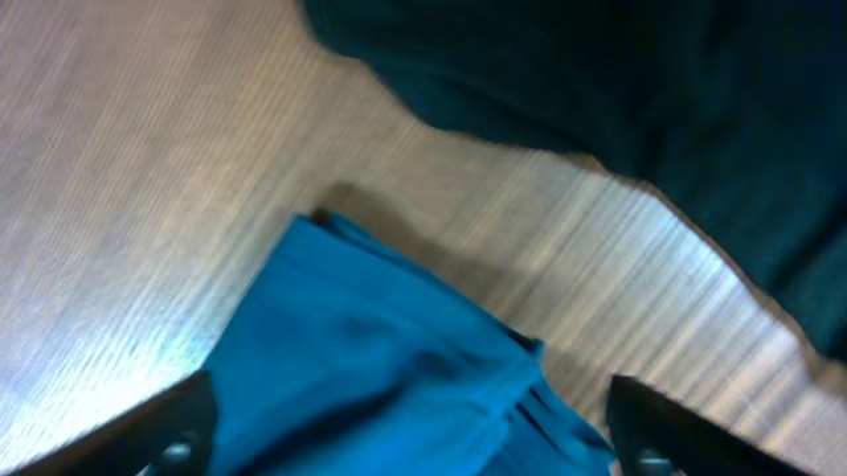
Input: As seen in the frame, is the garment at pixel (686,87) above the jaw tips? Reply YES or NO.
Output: YES.
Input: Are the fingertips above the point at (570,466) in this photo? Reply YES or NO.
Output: YES.
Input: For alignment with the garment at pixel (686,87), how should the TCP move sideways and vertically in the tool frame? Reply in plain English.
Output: 0.105 m right and 0.055 m up in the end effector's frame.
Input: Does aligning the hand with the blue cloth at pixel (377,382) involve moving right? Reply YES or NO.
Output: NO.
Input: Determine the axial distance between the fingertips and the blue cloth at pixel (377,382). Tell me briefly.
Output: 0.074 m or so.
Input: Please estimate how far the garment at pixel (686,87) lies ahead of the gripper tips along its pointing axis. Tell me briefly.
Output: Close to 0.108 m.
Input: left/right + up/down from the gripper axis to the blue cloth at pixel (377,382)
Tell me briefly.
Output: Shift 0.019 m left and 0.067 m down.
